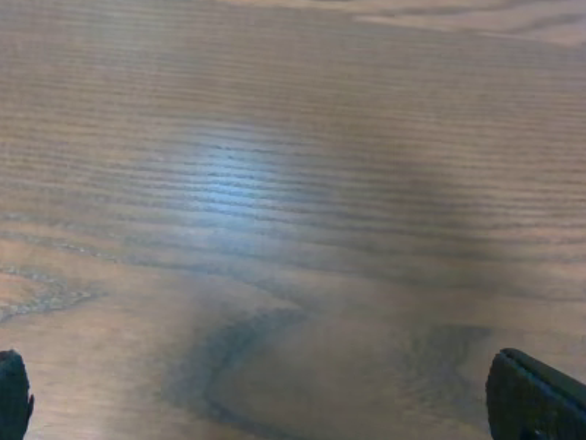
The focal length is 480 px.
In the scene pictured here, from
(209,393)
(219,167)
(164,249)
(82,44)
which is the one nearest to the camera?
(209,393)

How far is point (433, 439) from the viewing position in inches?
7.08

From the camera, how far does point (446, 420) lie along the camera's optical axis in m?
0.18

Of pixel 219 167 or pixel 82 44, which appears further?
pixel 82 44

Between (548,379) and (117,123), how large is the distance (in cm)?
20.3

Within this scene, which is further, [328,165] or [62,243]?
[328,165]

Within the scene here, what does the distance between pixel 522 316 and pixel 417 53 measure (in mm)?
154

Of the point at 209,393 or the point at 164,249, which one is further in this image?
the point at 164,249

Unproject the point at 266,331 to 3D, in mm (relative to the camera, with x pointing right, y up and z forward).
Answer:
(-11, -44, 189)

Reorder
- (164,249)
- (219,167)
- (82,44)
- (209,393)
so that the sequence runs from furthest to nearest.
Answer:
(82,44) → (219,167) → (164,249) → (209,393)

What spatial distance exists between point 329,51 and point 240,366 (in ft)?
0.58

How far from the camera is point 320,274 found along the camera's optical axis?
20.4 cm

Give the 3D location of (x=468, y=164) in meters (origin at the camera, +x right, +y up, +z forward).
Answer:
(0.086, 0.028, 0.244)

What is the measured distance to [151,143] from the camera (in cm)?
22.1

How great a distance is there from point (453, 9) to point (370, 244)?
17.7cm

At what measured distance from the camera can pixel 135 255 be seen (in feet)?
0.64

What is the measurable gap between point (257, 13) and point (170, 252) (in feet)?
0.52

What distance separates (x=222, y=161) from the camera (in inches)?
8.74

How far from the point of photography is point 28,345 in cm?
17.1

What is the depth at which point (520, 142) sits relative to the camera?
25.6 centimetres

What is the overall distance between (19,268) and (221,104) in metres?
0.12

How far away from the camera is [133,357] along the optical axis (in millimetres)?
175

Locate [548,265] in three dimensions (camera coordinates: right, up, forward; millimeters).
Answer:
(114, -20, 223)
